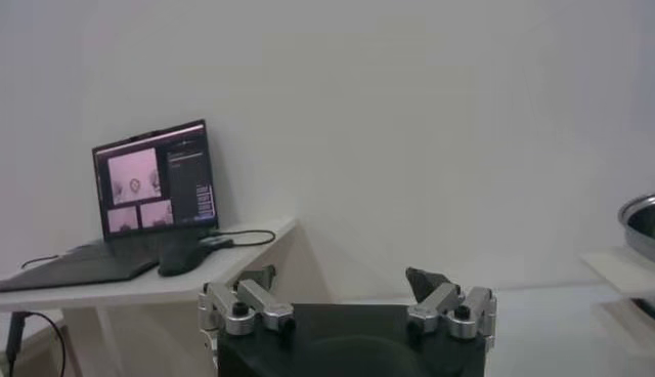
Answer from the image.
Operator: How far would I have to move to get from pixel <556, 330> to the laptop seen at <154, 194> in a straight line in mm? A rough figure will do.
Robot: About 866 millimeters
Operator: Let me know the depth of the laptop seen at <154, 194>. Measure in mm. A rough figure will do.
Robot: About 827 millimeters
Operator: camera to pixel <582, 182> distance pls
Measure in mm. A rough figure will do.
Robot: About 597 millimeters
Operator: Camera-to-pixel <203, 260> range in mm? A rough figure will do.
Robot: About 565 millimeters
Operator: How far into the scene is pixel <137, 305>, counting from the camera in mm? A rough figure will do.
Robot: About 945 millimeters
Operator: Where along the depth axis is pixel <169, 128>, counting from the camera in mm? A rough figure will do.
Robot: About 805 millimeters
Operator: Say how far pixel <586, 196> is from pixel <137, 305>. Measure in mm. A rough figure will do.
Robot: About 1109 millimeters
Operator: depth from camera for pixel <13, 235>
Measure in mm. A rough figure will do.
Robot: About 1054 millimeters
